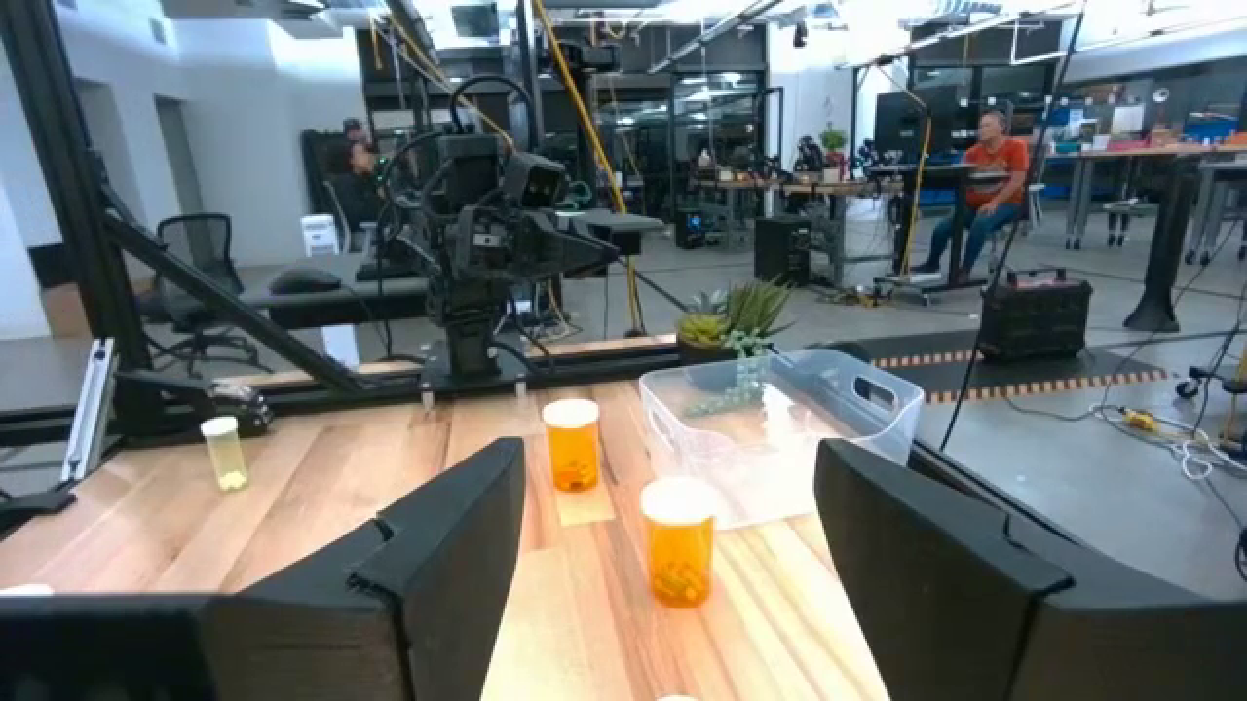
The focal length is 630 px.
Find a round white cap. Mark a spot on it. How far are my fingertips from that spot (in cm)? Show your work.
Where the fingertips would meet: at (679, 462), depth ≈ 10.9 cm
Round white cap: at (569, 411), depth ≈ 51.5 cm
Forward = object depth - fingertip depth = 51.5 - 10.9 = 40.6 cm
Right of the fingertips ≈ -5.0 cm
Down from the fingertips ≈ 2.8 cm
Straight-line distance = √(forward² + right² + down²) = √(40.6² + (-5.0)² + 2.8²) = 41.0 cm
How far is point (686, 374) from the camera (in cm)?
57.8
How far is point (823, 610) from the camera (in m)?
0.37
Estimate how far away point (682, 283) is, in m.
5.14
